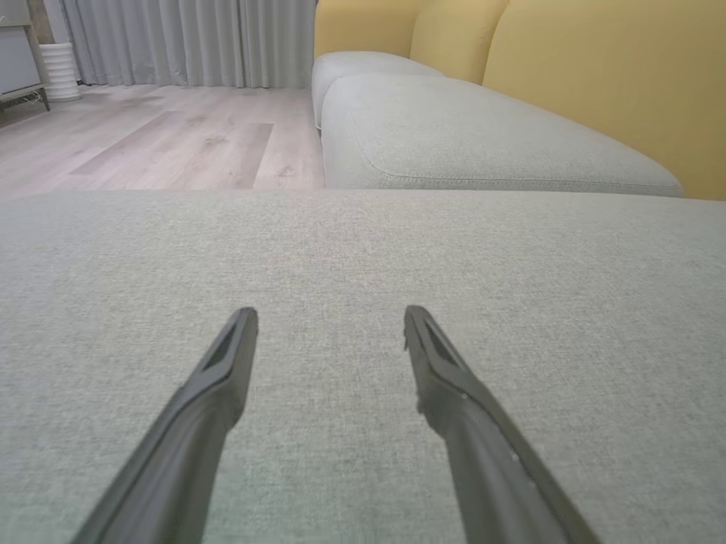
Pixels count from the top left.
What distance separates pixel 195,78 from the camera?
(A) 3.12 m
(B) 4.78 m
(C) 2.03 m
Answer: (A) 3.12 m
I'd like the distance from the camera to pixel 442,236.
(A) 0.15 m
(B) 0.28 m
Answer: (B) 0.28 m
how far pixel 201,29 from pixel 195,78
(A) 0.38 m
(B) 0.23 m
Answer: (A) 0.38 m
